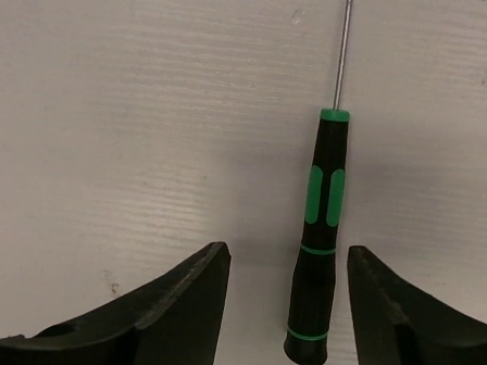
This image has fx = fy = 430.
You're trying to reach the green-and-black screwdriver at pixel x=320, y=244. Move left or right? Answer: right
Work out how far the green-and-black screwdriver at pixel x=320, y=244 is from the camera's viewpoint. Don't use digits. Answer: fifteen centimetres
